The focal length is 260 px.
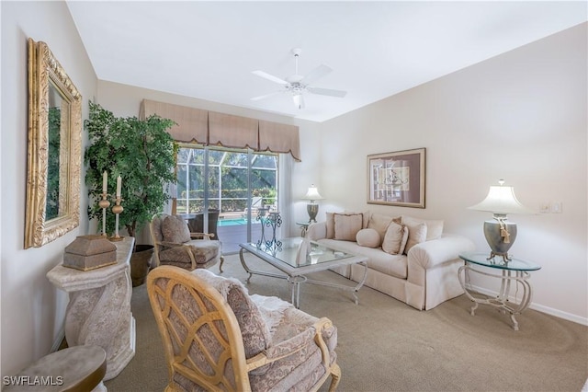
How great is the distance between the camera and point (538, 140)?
2732 millimetres

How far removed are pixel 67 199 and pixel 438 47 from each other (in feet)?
12.6

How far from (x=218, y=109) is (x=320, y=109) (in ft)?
6.24

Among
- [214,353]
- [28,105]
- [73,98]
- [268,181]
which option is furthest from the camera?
[268,181]

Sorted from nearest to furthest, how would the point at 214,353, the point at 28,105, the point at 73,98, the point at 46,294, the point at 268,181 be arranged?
the point at 214,353, the point at 28,105, the point at 46,294, the point at 73,98, the point at 268,181

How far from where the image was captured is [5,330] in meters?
1.26

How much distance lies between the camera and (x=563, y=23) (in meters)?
2.45

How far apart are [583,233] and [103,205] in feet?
14.5

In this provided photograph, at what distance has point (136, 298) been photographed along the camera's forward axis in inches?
117

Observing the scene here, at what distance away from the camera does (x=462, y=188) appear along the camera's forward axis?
3.36 m

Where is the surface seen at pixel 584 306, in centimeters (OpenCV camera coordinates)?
(277, 106, 247)

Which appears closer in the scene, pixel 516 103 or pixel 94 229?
pixel 516 103

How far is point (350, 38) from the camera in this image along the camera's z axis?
2.64m

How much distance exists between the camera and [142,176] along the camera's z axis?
3209 mm

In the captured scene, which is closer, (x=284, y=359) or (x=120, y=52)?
(x=284, y=359)

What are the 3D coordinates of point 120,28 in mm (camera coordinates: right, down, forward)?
(-1715, -1651, 2561)

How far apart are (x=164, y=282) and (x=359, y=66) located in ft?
10.5

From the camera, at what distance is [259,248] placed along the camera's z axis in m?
3.28

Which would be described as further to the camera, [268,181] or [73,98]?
[268,181]

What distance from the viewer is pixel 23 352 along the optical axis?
1448 mm

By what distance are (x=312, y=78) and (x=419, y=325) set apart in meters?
2.64

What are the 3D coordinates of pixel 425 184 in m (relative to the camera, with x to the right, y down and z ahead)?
(1.93, -0.17, 3.79)

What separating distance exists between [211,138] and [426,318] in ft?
13.3
